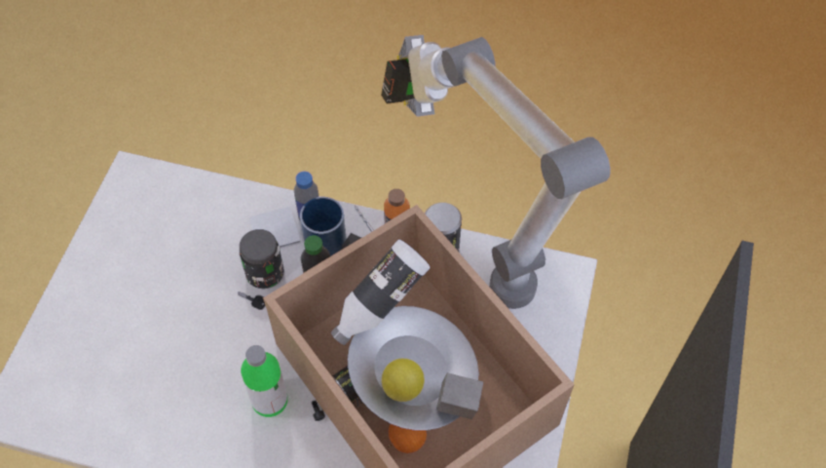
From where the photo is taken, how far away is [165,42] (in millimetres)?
3167

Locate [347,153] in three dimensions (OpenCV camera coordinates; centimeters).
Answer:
(-19.7, -24.1, 293.5)

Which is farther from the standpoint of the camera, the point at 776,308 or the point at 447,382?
the point at 776,308

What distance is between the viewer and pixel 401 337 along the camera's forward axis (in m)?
1.591

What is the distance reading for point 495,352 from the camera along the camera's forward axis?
1.656m

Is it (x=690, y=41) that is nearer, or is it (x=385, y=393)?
(x=385, y=393)

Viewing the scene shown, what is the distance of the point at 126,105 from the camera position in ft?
9.935

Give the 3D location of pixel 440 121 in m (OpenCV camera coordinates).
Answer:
(0.085, -0.344, 3.001)

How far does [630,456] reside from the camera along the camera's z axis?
2391 millimetres

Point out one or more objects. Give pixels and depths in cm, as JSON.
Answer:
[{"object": "mug", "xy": [323, 220], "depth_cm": 181.5}, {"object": "ball", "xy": [402, 379], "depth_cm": 148.0}]

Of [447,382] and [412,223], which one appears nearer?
[447,382]

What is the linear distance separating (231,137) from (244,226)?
120.5cm

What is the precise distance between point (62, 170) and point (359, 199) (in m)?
0.887

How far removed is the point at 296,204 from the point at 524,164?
1.271m

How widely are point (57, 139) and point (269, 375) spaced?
1.753 m

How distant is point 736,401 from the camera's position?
1.485 metres

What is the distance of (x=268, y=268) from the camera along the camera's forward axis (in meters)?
1.687

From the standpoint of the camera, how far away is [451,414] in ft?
5.004
